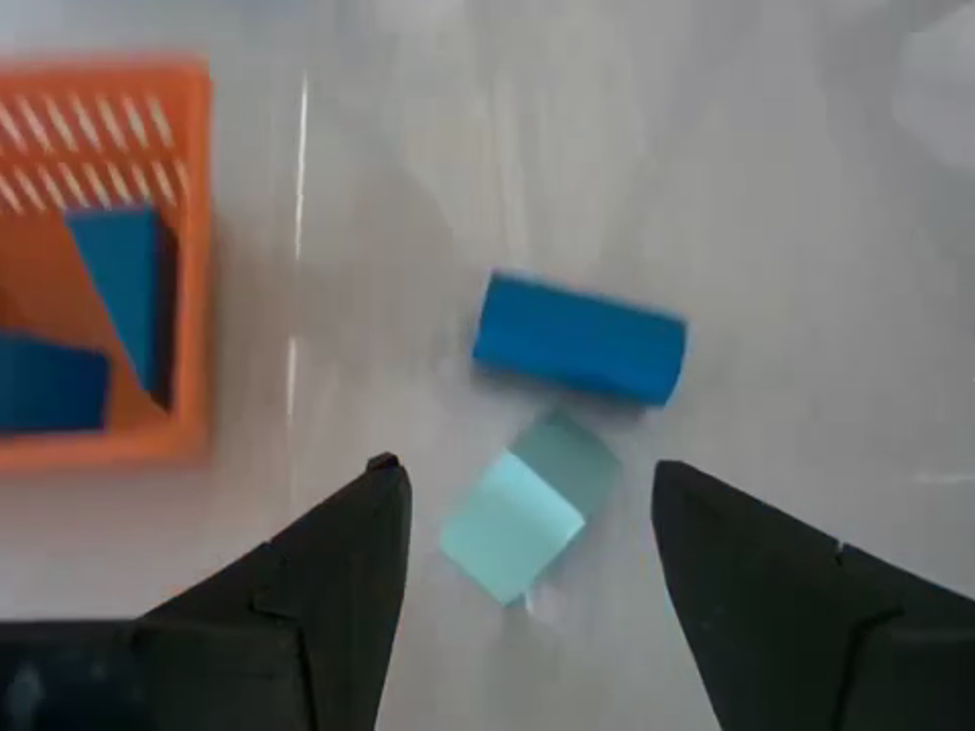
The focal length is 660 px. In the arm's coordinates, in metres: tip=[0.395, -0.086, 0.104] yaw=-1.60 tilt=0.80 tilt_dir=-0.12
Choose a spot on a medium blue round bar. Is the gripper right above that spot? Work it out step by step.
Medium blue round bar: at (581, 344)
Spot straight below the gripper: (482, 574)
Error right in the picture ≈ 0.029 m
Error up in the picture ≈ 0.065 m
Picture right, in the arm's axes = (cos(yaw), sin(yaw)) = (cos(-1.60), sin(-1.60)) = (-0.029, -1.000)
Picture up, in the arm's axes = (-sin(yaw), cos(yaw)) = (1.000, -0.029)
Move = error right * picture right + error up * picture up = 0.029 * (-0.029, -1.000) + 0.065 * (1.000, -0.029) = (0.064, -0.031) m
Target = tip + move = (0.395, -0.086) + (0.064, -0.031) = (0.459, -0.117) m
Distance to move = sqrt(0.064^2 + (-0.031)^2) = 0.071 m
Lined up (within 0.02 m)? 0.071 >= 0.02, so no
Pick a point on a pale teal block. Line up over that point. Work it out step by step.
Pale teal block: at (510, 526)
Spot straight below the gripper: (482, 574)
Error right in the picture ≈ 0.008 m
Error up in the picture ≈ 0.011 m
Picture right, in the arm's axes = (cos(yaw), sin(yaw)) = (cos(-1.60), sin(-1.60)) = (-0.029, -1.000)
Picture up, in the arm's axes = (-sin(yaw), cos(yaw)) = (1.000, -0.029)
Move = error right * picture right + error up * picture up = 0.008 * (-0.029, -1.000) + 0.011 * (1.000, -0.029) = (0.011, -0.008) m
Target = tip + move = (0.395, -0.086) + (0.011, -0.008) = (0.406, -0.094) m
Distance to move = sqrt(0.011^2 + (-0.008)^2) = 0.014 m
Lined up before the move (within 0.02 m)? 0.014 < 0.02, so yes
